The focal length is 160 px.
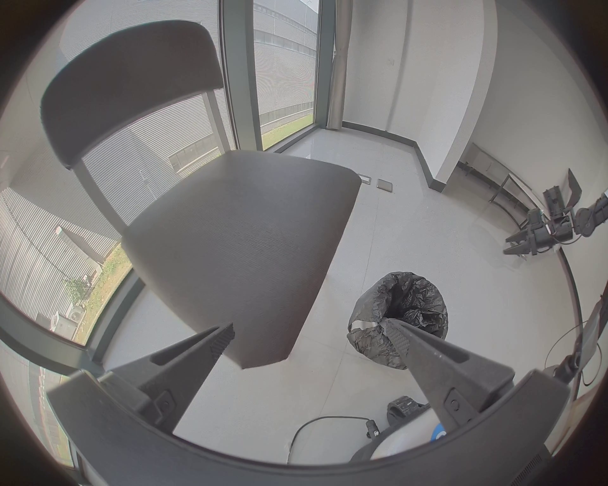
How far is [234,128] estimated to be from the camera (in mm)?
820

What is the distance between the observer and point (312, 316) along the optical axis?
2.209 feet

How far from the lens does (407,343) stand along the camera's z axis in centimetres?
6.8

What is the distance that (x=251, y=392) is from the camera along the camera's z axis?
17.99 inches
